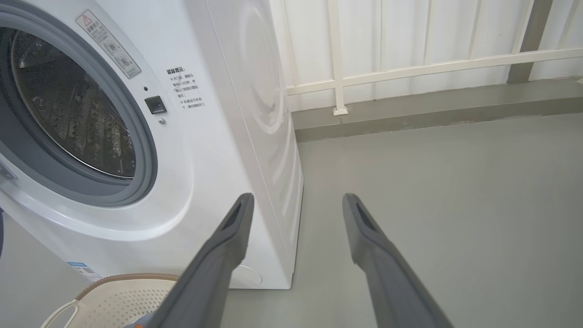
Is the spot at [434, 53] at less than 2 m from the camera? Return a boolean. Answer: true
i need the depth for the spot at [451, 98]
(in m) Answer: Looking through the camera, the spot at [451, 98] is about 0.948 m away.
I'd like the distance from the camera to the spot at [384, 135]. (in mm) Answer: The camera is separated from the spot at [384, 135] by 935 mm.
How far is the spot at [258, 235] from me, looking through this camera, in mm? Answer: The spot at [258, 235] sits 378 mm from the camera.
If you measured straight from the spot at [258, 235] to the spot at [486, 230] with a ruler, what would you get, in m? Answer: In the real scene, the spot at [258, 235] and the spot at [486, 230] are separated by 0.530 m, point to point.
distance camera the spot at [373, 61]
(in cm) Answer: The range from the camera to the spot at [373, 61] is 91.7 cm.
